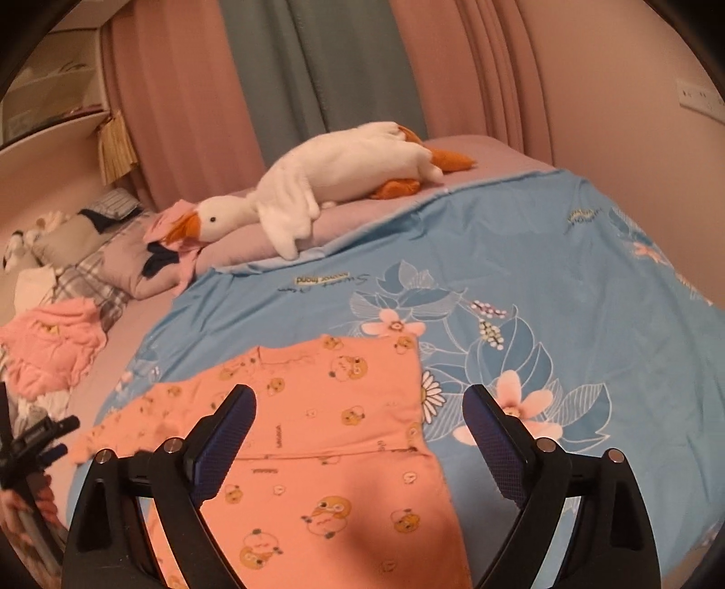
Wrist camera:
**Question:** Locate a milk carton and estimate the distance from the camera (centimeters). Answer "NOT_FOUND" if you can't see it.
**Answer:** NOT_FOUND

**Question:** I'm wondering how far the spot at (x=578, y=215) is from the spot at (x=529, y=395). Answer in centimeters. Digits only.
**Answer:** 46.2

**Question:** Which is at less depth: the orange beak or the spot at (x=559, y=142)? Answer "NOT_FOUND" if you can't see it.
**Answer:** orange beak

